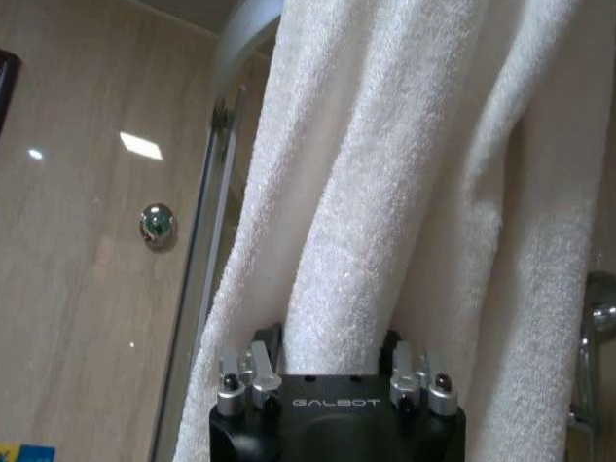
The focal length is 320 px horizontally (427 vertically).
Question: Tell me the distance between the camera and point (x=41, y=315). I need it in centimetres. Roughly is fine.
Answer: 81 cm

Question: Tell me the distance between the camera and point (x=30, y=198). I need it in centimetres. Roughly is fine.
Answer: 85 cm

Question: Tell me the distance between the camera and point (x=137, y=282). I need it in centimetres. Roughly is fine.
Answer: 86 cm

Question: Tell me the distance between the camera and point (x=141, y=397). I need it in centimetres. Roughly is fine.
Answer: 82 cm

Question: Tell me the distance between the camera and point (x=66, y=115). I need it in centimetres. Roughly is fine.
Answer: 91 cm

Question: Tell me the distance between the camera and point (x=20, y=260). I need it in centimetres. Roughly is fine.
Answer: 83 cm

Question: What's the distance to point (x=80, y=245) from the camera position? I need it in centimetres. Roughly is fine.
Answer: 85 cm

